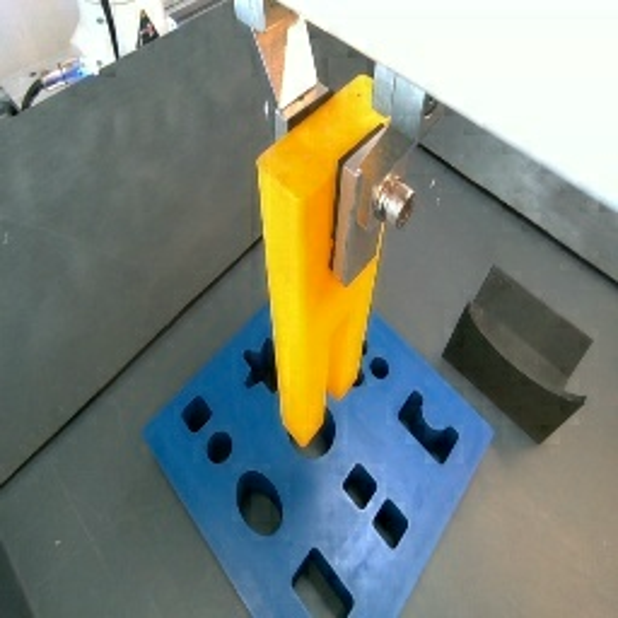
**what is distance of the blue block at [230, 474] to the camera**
321 mm

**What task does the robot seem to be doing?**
Fitting a shaped piece into a board

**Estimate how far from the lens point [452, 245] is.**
516 mm

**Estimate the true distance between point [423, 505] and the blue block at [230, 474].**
164 mm

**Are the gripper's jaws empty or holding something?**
Holding something

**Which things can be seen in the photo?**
A yellow piece held in metal gripper jaws, a blue board with shaped holes, and a dark block with a curved cut-out, on a grey surface.

